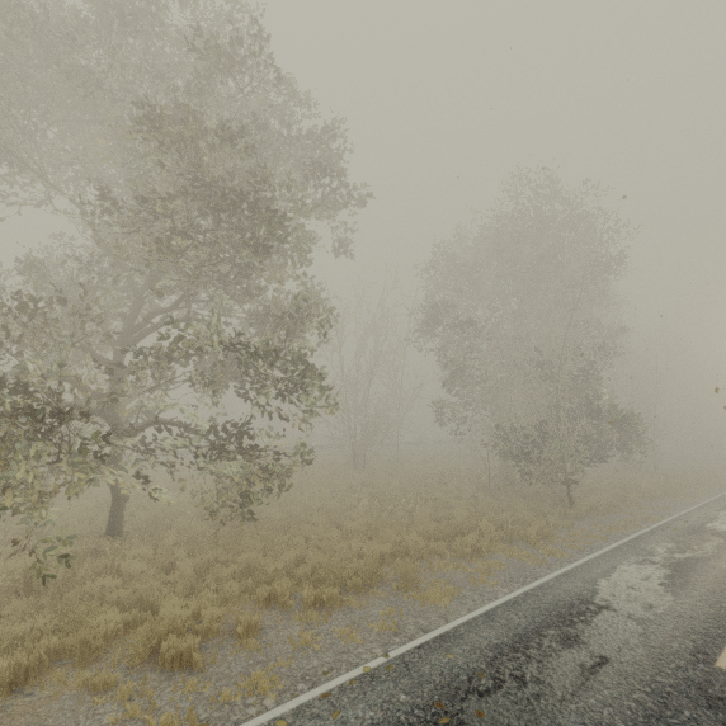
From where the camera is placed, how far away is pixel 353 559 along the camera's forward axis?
36.7ft

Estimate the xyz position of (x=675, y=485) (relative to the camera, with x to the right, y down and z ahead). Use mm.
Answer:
(19129, 7468, 24057)

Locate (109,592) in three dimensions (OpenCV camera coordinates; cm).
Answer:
(-543, 494, 906)

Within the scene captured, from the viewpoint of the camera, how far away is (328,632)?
25.1ft

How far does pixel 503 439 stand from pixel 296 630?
599 inches

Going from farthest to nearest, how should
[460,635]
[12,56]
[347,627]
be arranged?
1. [12,56]
2. [347,627]
3. [460,635]

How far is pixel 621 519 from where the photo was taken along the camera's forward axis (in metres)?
16.5

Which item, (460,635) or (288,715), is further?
(460,635)

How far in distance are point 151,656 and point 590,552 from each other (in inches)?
466

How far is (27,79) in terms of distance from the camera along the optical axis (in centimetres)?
1092

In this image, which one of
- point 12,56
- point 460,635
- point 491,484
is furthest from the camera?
point 491,484

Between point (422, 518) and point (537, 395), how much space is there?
8.83m

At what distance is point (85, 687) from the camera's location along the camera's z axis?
20.1 feet

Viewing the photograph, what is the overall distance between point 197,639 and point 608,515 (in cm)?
1706

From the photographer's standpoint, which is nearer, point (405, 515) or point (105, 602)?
point (105, 602)

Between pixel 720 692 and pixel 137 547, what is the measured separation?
12465mm

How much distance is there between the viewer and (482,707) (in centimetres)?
538

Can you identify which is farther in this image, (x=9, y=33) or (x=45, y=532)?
(x=45, y=532)

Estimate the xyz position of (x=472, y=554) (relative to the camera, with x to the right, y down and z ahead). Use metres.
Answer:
(3.32, 5.71, 12.09)

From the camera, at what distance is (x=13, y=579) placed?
8915mm

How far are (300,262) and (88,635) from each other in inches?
362

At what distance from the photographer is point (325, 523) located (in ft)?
46.5

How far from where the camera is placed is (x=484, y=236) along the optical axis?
74.6 feet
